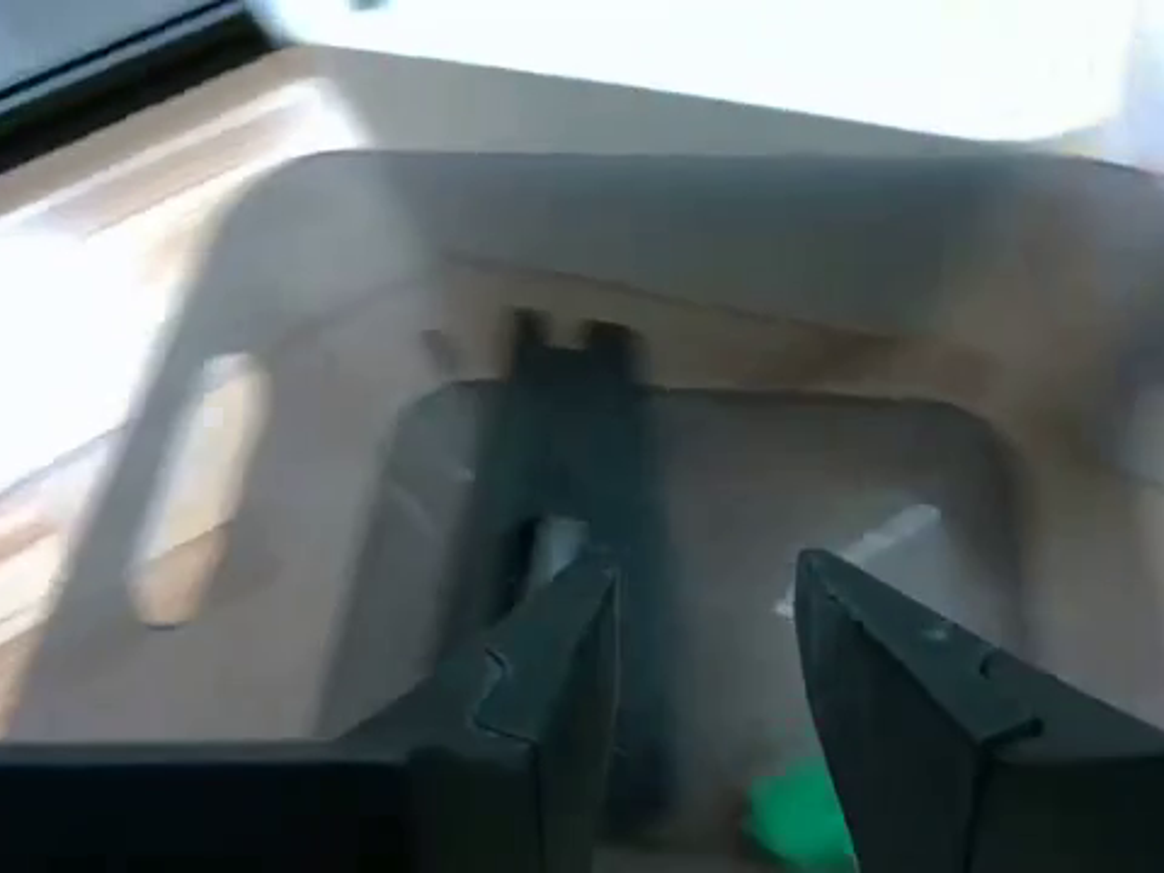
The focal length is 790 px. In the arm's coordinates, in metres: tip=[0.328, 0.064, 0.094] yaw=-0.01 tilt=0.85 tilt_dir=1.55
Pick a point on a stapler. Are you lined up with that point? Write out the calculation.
Stapler: pixel (571, 495)
Going straight down, the gripper lands at: (675, 710)
Gap right in the image: about -0.028 m
Gap up in the image: about 0.054 m
Image right, in the arm's axes = (cos(yaw), sin(yaw)) = (cos(-0.01), sin(-0.01)) = (1.000, -0.010)
Image up, in the arm's axes = (-sin(yaw), cos(yaw)) = (0.010, 1.000)
Move = gap right * image right + gap up * image up = -0.028 * (1.000, -0.010) + 0.054 * (0.010, 1.000) = (-0.027, 0.054) m
Goal = tip + move = (0.328, 0.064) + (-0.027, 0.054) = (0.301, 0.118) m
Distance to move = sqrt((-0.027)^2 + 0.054^2) = 0.060 m
Lined up (within 0.02 m)? 0.060 >= 0.02, so no
